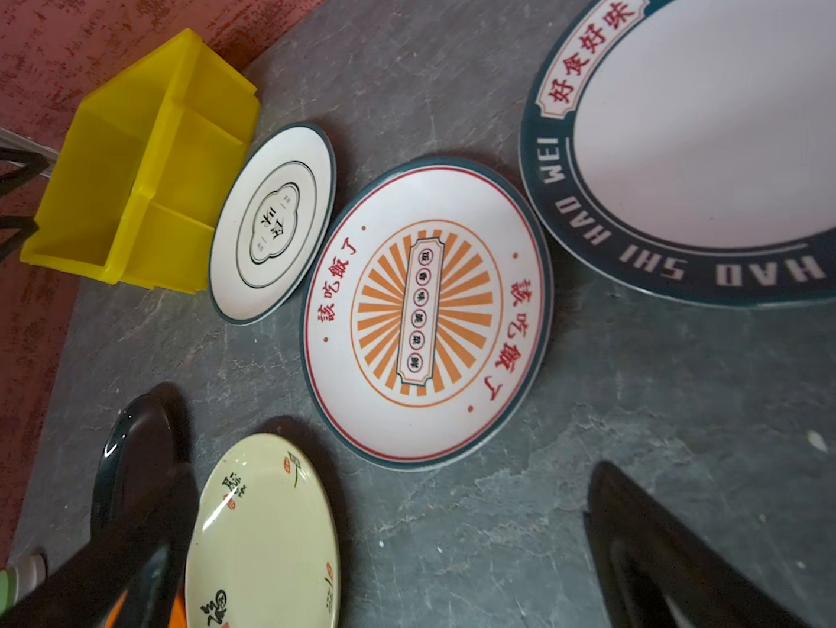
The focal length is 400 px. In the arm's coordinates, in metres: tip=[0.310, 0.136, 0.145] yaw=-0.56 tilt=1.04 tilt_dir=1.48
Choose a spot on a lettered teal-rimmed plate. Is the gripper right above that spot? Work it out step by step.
Lettered teal-rimmed plate: at (741, 153)
Going straight down, the gripper lands at: (549, 469)
Offset right in the picture ≈ 0.105 m
Offset up in the picture ≈ 0.120 m
Picture right, in the arm's axes = (cos(yaw), sin(yaw)) = (cos(-0.56), sin(-0.56)) = (0.847, -0.531)
Picture up, in the arm's axes = (-sin(yaw), cos(yaw)) = (0.531, 0.847)
Move = offset right * picture right + offset up * picture up = 0.105 * (0.847, -0.531) + 0.120 * (0.531, 0.847) = (0.153, 0.046) m
Target = tip + move = (0.310, 0.136) + (0.153, 0.046) = (0.463, 0.182) m
Distance to move = sqrt(0.153^2 + 0.046^2) = 0.160 m
Lined up (within 0.02 m)? 0.160 >= 0.02, so no
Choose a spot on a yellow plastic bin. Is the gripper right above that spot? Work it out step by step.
Yellow plastic bin: at (162, 131)
Going straight down, the gripper lands at: (549, 469)
Offset right in the picture ≈ -0.272 m
Offset up in the picture ≈ 0.261 m
Picture right, in the arm's axes = (cos(yaw), sin(yaw)) = (cos(-0.56), sin(-0.56)) = (0.847, -0.531)
Picture up, in the arm's axes = (-sin(yaw), cos(yaw)) = (0.531, 0.847)
Move = offset right * picture right + offset up * picture up = -0.272 * (0.847, -0.531) + 0.261 * (0.531, 0.847) = (-0.092, 0.365) m
Target = tip + move = (0.310, 0.136) + (-0.092, 0.365) = (0.218, 0.501) m
Distance to move = sqrt((-0.092)^2 + 0.365^2) = 0.376 m
Lined up (within 0.02 m)? 0.376 >= 0.02, so no
